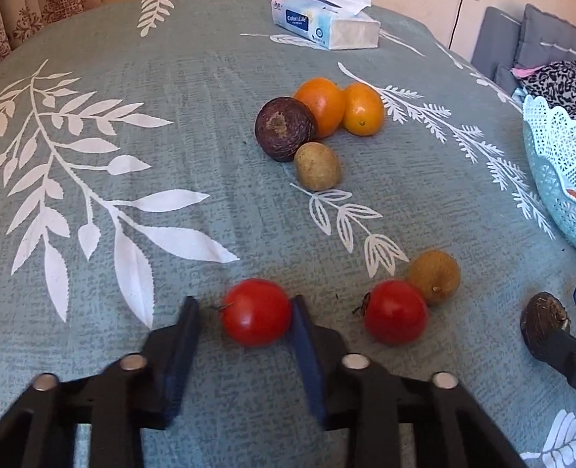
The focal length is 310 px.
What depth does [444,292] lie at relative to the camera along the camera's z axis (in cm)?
12.9

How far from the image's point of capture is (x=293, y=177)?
179 millimetres

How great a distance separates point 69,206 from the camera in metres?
0.143

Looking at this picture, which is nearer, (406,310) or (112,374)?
(112,374)

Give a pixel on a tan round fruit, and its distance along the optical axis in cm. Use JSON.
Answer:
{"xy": [435, 277], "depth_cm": 12.9}

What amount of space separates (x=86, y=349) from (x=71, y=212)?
8.3 cm

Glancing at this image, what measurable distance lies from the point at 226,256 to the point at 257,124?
8.9 cm

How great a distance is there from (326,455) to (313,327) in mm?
54

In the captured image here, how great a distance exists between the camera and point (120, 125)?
19.0 centimetres

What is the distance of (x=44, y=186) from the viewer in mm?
147

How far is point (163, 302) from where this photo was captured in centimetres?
12.3

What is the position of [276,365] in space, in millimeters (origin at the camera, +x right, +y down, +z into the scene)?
(-3, 53, 114)

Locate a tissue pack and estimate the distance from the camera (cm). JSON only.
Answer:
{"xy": [323, 21], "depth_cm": 28.7}

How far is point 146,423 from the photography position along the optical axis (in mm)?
62

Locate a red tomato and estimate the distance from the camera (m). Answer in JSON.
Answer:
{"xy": [256, 311], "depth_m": 0.107}

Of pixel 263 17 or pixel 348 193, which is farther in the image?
pixel 263 17

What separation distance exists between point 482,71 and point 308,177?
163.8 cm

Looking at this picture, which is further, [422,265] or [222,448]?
[422,265]

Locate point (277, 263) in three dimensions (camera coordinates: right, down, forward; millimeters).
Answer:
(-5, 14, 144)

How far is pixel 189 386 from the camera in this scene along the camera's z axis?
0.103 metres

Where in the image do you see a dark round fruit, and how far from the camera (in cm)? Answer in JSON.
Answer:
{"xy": [284, 128], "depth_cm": 17.4}
